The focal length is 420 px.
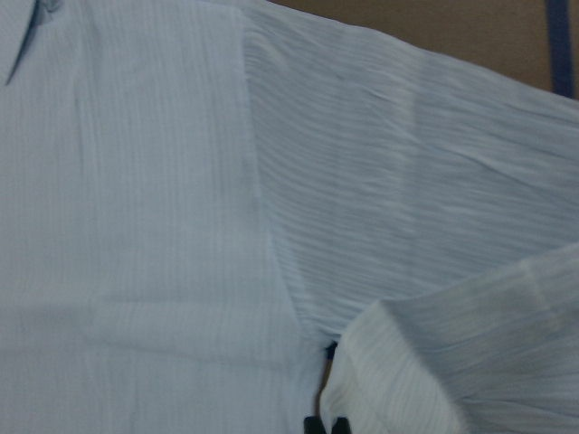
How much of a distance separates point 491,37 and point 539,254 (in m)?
0.119

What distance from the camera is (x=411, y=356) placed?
214mm

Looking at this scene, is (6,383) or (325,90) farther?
(6,383)

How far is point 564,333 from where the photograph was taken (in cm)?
21.4

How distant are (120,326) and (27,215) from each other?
118 mm

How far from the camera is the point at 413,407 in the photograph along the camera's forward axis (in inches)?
7.84

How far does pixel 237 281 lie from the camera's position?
262 millimetres

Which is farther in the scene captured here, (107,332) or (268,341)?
(107,332)

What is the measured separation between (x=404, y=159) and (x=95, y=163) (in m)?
0.215

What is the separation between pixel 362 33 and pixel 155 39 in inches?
5.60

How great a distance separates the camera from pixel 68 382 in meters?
0.309

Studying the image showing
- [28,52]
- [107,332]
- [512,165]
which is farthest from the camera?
[28,52]

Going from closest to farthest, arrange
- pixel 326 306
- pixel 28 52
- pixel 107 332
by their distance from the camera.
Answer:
pixel 326 306 → pixel 107 332 → pixel 28 52

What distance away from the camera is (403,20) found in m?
0.239

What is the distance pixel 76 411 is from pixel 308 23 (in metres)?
0.315

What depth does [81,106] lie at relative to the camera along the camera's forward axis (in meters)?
0.306

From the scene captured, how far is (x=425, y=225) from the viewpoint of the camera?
0.773 feet

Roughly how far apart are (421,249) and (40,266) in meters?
0.275

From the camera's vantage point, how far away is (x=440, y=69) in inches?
9.18

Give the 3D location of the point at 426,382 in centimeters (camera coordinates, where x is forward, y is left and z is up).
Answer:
(20.8, -6.8, -8.3)

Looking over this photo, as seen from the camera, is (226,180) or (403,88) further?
(226,180)

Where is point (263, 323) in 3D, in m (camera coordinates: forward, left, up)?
(0.259, 0.017, -0.067)

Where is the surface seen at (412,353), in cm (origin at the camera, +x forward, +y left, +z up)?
(21.5, -6.3, -7.1)
